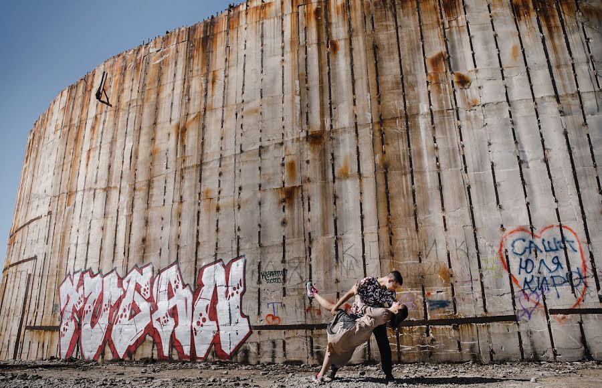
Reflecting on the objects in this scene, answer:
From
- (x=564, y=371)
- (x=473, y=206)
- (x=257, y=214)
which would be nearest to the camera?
(x=564, y=371)

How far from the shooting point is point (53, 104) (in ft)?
41.1

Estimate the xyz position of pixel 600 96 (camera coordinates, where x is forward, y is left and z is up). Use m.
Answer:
(6.20, -4.53, 1.47)

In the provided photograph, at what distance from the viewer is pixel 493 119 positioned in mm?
6562

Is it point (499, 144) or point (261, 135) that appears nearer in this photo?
point (499, 144)

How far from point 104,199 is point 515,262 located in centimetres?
855

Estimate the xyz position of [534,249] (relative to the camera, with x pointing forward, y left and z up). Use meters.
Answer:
(5.89, -3.36, -0.80)

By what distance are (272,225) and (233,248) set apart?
87 centimetres

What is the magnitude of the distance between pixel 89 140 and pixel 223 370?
23.8ft

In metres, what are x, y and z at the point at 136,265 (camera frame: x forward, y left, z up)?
(8.55, 3.42, -1.50)

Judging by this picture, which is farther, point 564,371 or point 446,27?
point 446,27

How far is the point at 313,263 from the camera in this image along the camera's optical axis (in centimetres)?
683

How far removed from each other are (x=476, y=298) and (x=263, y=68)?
5704 mm

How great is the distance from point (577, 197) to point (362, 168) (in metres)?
3.15

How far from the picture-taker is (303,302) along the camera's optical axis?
673cm

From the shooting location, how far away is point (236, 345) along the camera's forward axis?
7.02m

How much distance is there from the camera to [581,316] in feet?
18.1

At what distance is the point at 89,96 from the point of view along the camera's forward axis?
36.6 ft

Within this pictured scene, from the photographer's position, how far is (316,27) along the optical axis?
7.96 meters

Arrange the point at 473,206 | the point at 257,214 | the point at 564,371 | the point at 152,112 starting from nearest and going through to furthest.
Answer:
1. the point at 564,371
2. the point at 473,206
3. the point at 257,214
4. the point at 152,112

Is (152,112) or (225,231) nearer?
(225,231)

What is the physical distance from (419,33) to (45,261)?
403 inches

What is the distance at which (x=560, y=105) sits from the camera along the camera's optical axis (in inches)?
249
